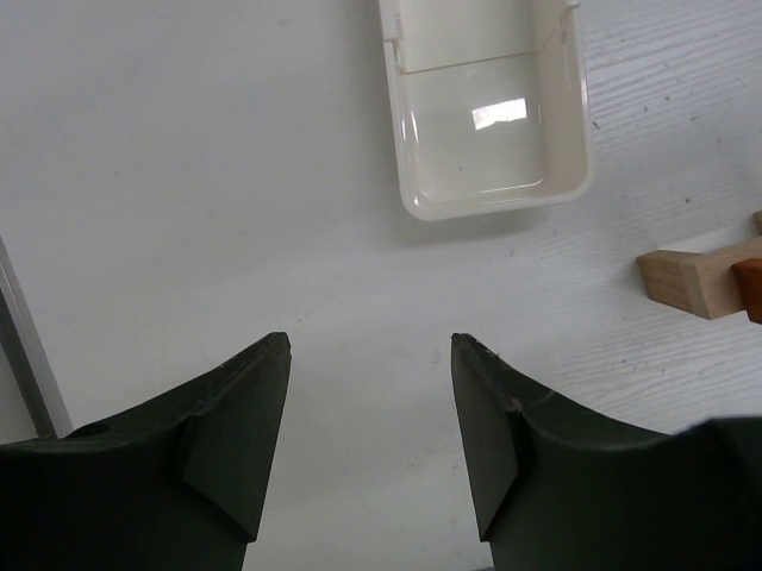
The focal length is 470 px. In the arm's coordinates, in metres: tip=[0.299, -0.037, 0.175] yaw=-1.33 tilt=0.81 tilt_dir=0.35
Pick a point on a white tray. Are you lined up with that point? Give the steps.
White tray: at (488, 88)
Spot straight below the gripper: (405, 295)
Offset right in the picture ≈ 0.053 m
Offset up in the picture ≈ 0.129 m
Picture right, in the arm's axes = (cos(yaw), sin(yaw)) = (cos(-1.33), sin(-1.33)) = (0.238, -0.971)
Picture up, in the arm's axes = (-sin(yaw), cos(yaw)) = (0.971, 0.238)
Move = offset right · picture right + offset up · picture up = 0.053 · (0.238, -0.971) + 0.129 · (0.971, 0.238) = (0.138, -0.021) m
New position = tip + move = (0.299, -0.037) + (0.138, -0.021) = (0.437, -0.058) m
Length of the move = √(0.138² + (-0.021)²) = 0.140 m
Lined up (within 0.02 m)? 0.140 ≥ 0.02, so no
